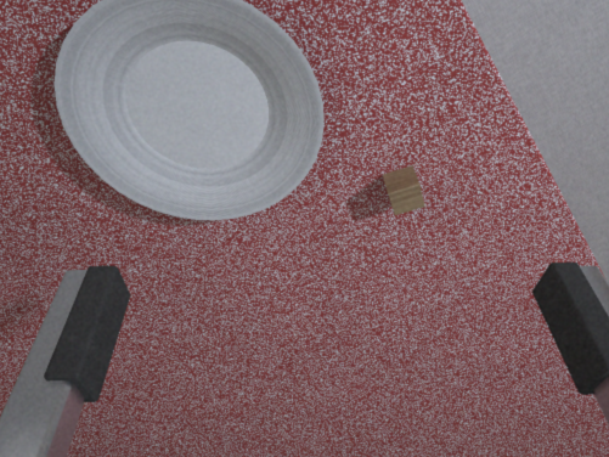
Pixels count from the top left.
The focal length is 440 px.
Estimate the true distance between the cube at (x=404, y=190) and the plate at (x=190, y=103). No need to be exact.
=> approximately 16 cm
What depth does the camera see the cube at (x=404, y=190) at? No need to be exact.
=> approximately 32 cm
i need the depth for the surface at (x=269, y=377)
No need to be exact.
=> approximately 56 cm
